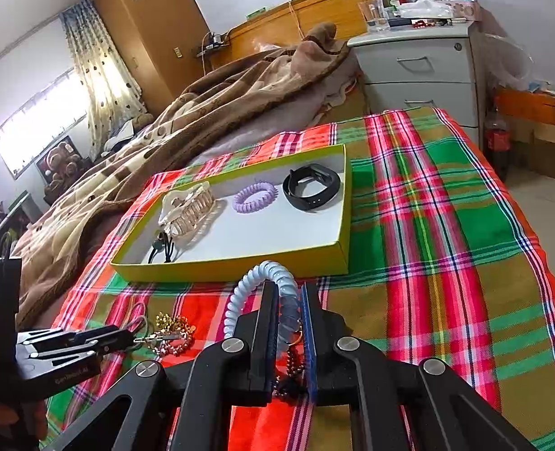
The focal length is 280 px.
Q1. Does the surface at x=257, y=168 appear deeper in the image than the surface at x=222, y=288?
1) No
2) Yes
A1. 2

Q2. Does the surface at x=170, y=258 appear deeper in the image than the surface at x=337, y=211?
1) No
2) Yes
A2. 2

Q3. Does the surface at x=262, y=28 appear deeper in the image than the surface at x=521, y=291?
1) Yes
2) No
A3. 1

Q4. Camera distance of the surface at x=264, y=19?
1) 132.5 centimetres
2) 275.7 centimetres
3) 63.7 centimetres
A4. 1

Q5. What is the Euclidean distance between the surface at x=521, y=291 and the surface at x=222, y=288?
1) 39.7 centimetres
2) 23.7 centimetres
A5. 2

